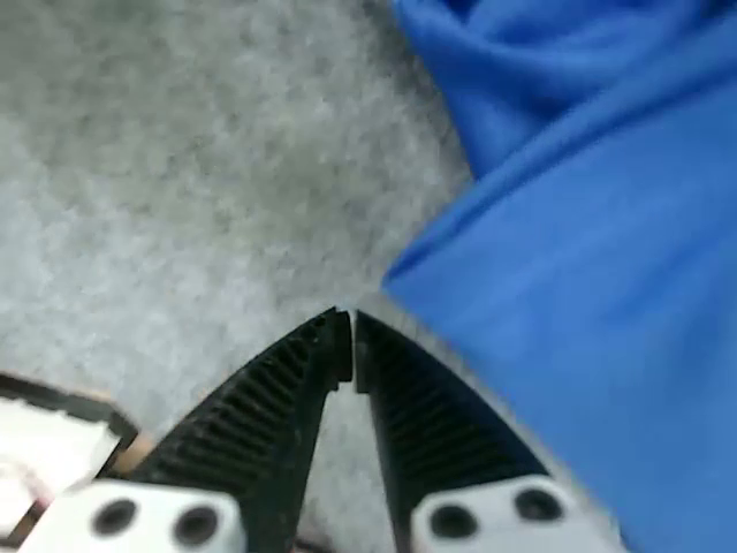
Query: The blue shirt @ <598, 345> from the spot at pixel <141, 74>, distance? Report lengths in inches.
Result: About 4.5 in apart.
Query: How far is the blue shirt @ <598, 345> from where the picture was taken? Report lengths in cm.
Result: 12.0 cm from the camera.
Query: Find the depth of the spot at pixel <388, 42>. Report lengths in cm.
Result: Depth: 9.6 cm.
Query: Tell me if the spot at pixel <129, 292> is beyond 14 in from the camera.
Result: no
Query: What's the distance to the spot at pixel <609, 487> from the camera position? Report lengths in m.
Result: 0.144 m.
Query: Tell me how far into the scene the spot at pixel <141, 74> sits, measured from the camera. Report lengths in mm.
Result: About 108 mm.
